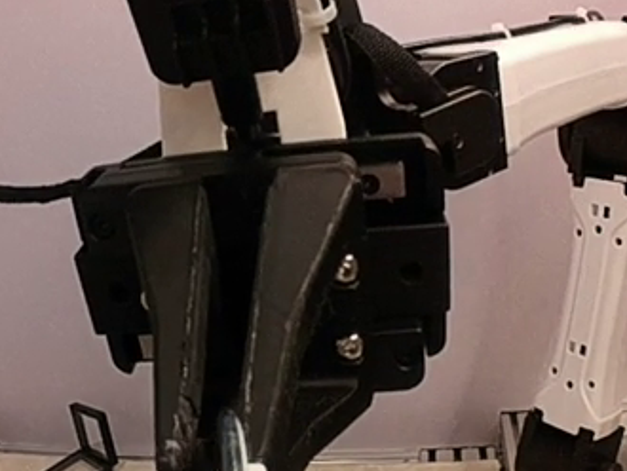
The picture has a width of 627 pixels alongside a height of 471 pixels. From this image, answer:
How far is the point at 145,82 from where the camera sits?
68.2 centimetres

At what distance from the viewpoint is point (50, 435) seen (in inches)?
34.40

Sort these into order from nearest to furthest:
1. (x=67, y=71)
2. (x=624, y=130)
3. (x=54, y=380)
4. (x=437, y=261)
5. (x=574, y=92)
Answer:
(x=437, y=261) < (x=574, y=92) < (x=624, y=130) < (x=67, y=71) < (x=54, y=380)

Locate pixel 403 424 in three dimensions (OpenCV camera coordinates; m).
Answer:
(0.112, 0.226, 0.787)

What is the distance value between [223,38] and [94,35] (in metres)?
0.597

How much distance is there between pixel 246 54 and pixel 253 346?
65 mm

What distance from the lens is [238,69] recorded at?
5.77 inches

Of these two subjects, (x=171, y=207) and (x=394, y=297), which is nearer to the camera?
(x=171, y=207)

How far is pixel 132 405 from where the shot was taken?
832 millimetres

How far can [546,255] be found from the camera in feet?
2.283

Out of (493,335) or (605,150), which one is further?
(493,335)

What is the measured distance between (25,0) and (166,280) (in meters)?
0.661

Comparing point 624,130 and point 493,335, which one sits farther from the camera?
point 493,335

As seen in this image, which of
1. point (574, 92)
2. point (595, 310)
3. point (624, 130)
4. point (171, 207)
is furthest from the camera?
point (595, 310)

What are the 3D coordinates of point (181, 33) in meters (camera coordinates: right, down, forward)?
(-0.028, -0.044, 0.139)

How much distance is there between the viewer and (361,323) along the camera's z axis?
0.577 ft

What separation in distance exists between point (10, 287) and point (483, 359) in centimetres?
58.9

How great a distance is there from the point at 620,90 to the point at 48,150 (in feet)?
1.964

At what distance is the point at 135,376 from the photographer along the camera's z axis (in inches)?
32.01

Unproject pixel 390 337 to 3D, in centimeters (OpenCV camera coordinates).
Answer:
(2.1, 2.7, 17.7)

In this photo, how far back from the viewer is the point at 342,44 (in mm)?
238

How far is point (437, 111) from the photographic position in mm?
263

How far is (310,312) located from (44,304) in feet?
2.457
